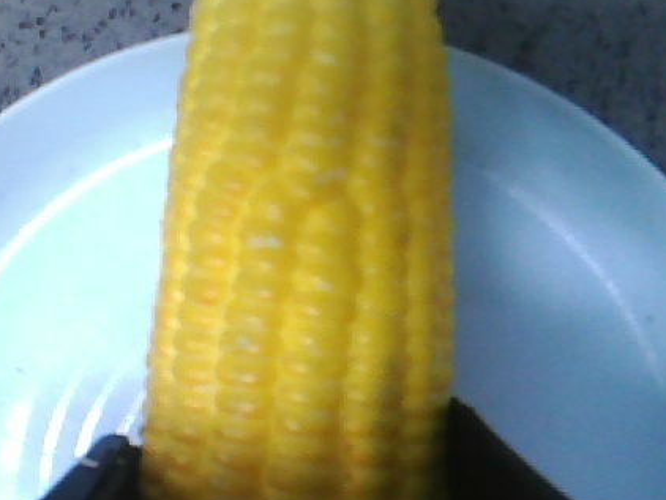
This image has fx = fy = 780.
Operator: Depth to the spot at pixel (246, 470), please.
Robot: Close to 10.0 cm.
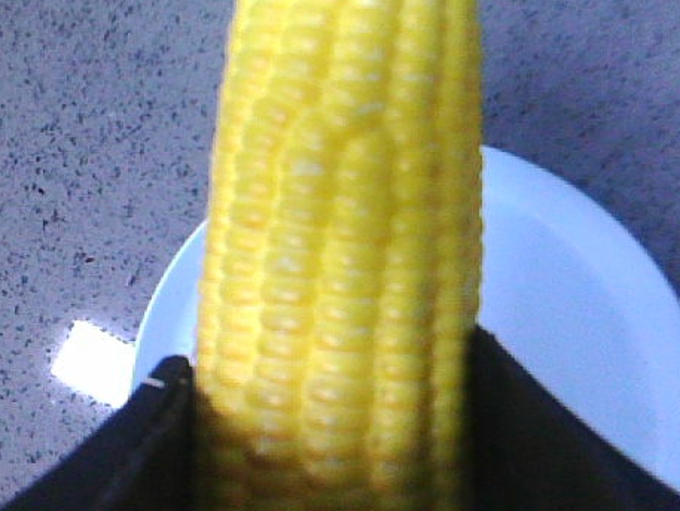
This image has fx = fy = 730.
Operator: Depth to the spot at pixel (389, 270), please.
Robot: Close to 10.2 cm.
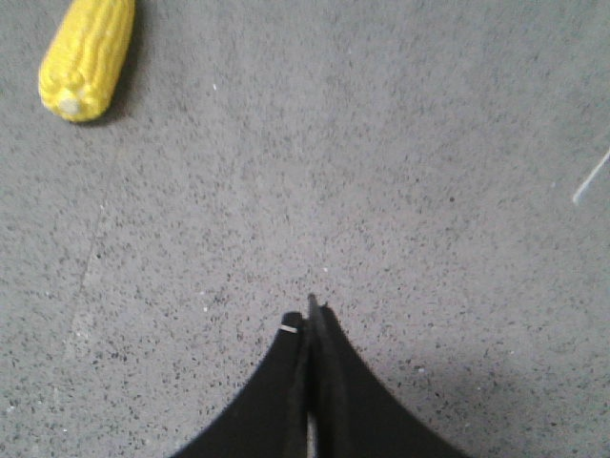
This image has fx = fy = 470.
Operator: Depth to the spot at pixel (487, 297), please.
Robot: Close to 28.5 cm.
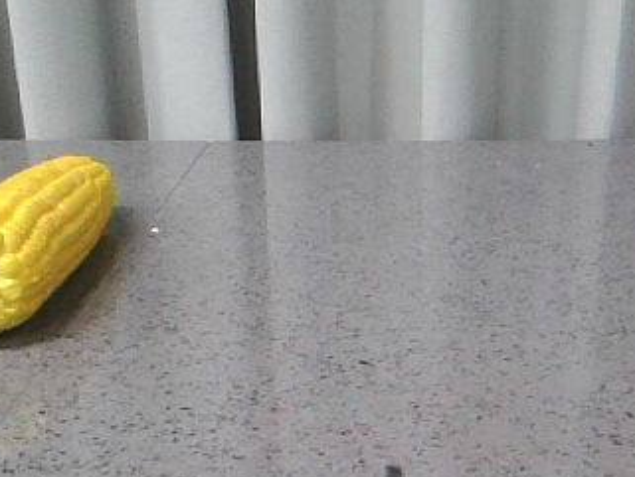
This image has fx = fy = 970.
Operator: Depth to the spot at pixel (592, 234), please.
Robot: Close to 50.5 cm.
